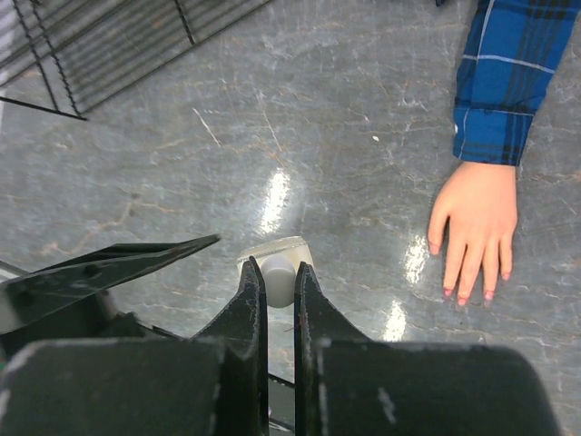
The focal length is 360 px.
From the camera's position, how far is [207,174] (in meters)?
0.50

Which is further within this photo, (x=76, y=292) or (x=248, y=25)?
(x=248, y=25)

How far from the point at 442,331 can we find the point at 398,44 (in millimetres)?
360

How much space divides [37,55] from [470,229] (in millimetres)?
680

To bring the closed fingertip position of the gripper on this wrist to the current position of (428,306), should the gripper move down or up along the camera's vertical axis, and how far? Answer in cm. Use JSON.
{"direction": "down", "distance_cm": 9.0}

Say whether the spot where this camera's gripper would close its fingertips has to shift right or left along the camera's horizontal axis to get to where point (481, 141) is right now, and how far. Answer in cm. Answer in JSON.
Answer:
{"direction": "right", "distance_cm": 20.4}

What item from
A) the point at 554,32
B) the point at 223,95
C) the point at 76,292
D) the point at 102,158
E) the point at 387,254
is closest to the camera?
the point at 76,292

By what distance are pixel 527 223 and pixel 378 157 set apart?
190 millimetres

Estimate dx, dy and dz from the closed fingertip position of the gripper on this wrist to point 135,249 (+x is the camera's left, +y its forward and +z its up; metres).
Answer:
(0.103, 0.094, 0.000)

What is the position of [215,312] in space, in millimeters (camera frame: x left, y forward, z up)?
(107, 519, -138)

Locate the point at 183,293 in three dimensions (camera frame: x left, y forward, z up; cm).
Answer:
(15.7, 52.9, -11.2)

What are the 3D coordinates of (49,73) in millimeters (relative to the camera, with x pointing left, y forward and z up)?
(380, 557, 231)

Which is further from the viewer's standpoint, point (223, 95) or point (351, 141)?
point (223, 95)

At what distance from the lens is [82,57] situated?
540mm

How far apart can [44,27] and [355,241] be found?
0.58m

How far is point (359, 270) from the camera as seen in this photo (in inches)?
18.21

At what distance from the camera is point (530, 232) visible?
1.348 ft

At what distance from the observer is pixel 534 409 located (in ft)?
0.10

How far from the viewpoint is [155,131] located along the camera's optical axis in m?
0.52

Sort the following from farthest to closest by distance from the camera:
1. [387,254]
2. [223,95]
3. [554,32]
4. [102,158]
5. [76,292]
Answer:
[102,158] > [223,95] > [387,254] > [554,32] > [76,292]

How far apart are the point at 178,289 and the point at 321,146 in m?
0.30

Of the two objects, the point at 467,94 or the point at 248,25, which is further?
the point at 248,25

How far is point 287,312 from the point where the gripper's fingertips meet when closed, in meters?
0.36

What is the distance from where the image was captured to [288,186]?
477 millimetres

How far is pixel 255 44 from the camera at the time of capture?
47.2 cm

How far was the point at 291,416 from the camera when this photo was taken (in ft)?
1.64

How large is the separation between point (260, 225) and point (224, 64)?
22.7 centimetres
